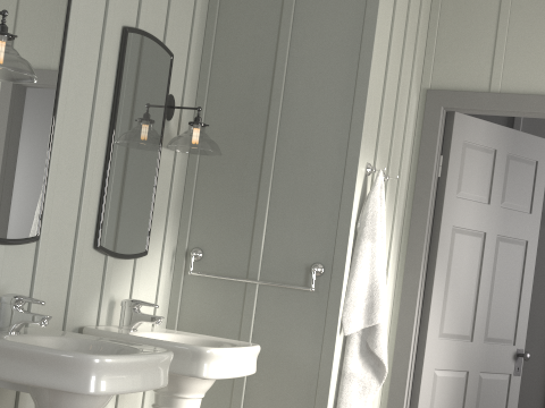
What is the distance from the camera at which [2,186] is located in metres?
3.06

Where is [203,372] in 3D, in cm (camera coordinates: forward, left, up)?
(343, 24, -58)

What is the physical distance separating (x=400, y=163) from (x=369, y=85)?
80 cm

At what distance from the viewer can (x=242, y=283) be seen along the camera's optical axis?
167 inches

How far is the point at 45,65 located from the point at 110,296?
1009mm

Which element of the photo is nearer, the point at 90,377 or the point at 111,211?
the point at 90,377

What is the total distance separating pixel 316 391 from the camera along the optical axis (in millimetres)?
4093

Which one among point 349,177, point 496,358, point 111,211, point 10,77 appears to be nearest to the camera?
point 10,77

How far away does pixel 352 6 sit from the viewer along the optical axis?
13.8ft

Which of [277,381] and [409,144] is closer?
[277,381]

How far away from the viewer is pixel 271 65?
4.31 metres

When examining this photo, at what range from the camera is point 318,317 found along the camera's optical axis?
162 inches

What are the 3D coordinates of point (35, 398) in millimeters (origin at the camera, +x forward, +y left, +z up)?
(2883, 694, -571)

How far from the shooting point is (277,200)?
4.23 metres

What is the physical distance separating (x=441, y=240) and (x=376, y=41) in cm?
130

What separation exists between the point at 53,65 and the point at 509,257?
3021 mm

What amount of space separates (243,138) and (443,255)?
1357mm

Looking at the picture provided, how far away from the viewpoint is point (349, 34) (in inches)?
166

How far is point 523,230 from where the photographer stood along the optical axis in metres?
5.51

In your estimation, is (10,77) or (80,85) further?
(80,85)

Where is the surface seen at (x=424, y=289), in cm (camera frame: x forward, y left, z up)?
(509, -76, -43)

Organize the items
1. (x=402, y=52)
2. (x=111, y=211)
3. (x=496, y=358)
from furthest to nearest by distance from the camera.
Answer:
(x=496, y=358)
(x=402, y=52)
(x=111, y=211)

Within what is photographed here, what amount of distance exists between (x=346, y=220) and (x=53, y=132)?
1349 mm
